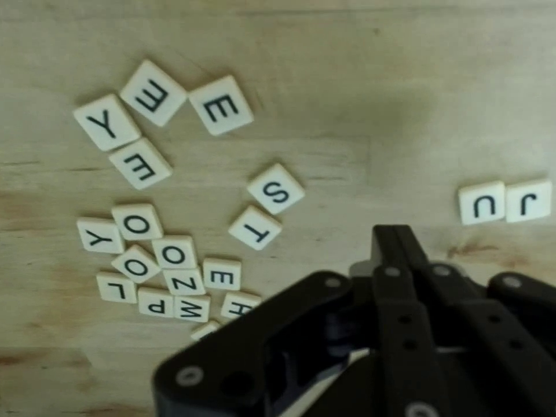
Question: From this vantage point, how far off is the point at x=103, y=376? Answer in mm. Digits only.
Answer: 293

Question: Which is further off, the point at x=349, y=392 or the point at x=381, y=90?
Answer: point at x=381, y=90

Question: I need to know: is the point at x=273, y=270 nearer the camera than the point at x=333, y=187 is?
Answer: Nope.

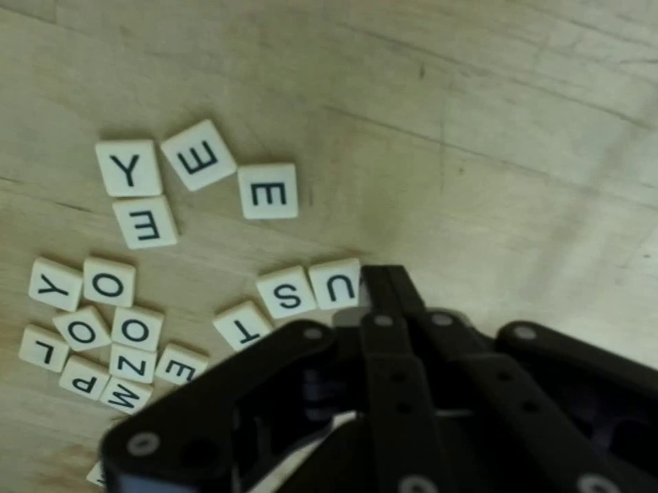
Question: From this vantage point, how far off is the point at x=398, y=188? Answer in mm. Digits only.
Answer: 169

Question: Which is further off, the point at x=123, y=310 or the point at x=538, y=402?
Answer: point at x=123, y=310

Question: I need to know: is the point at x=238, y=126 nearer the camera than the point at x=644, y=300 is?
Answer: Yep.

